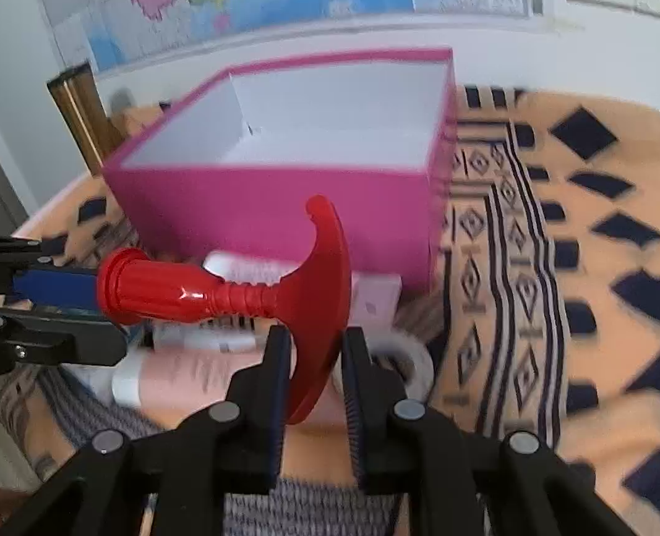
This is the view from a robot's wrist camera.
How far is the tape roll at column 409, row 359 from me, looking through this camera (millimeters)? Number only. 224
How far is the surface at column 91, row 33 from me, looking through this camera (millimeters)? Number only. 528
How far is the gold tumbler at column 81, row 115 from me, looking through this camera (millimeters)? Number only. 483
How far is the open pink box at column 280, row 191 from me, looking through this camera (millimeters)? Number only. 237
